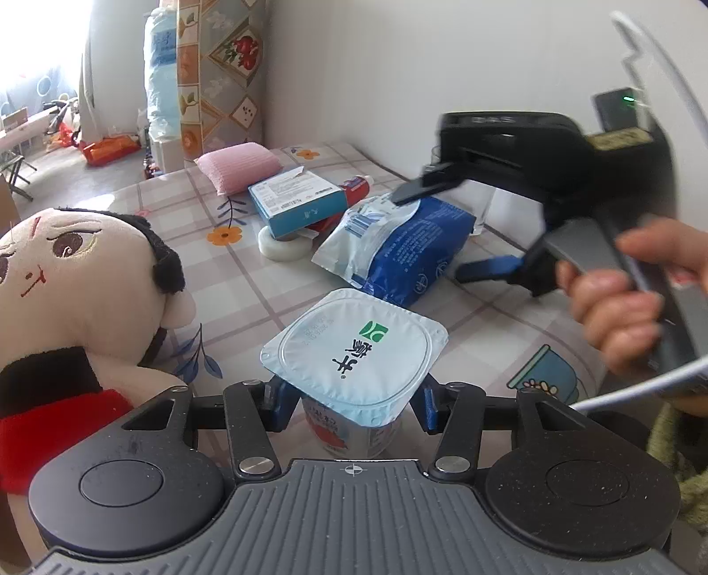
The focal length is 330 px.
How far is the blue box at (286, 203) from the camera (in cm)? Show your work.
Actual span ≈ 7.1 cm
Edges: (259, 214), (333, 184)
Span in pixels = √((333 - 259)² + (214 - 184)²) = 80 px
Depth = focal length · actual span / span in pixels = 330 · 7.1 / 80 = 29.3 cm
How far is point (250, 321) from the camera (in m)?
0.22
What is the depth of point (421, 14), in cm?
30.9
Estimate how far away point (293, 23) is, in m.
0.50
